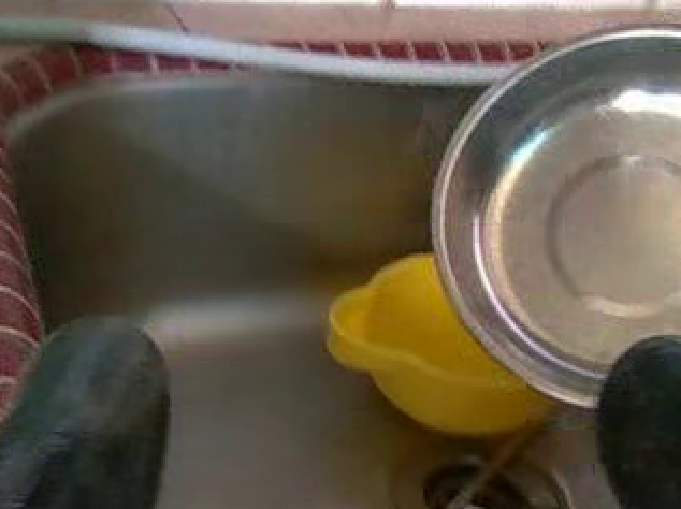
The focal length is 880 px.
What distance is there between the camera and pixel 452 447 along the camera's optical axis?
42.1 cm

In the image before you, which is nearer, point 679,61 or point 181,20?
point 679,61

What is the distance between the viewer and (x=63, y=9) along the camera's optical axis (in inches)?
16.64

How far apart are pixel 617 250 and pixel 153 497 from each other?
0.316 m

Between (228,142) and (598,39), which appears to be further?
(228,142)

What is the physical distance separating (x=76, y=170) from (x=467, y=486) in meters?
0.226

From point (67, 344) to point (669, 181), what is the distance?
32.5cm

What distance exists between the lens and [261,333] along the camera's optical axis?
0.456 m

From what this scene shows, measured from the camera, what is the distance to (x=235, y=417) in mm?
412

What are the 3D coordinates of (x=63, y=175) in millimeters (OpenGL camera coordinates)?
(-119, 34, -372)

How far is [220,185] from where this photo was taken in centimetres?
42.2

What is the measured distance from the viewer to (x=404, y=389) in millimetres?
402

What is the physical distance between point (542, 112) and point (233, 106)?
0.139 metres

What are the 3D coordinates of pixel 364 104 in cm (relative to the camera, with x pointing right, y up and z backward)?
(1.1, 7.2, -43.0)

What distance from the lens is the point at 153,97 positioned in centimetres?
38.9

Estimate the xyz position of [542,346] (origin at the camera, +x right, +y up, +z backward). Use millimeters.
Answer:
(86, -40, -369)

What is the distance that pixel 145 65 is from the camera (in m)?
0.391

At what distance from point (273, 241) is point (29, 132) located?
142 mm

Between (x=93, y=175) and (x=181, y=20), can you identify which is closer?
(x=93, y=175)

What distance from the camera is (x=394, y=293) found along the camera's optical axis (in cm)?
44.6
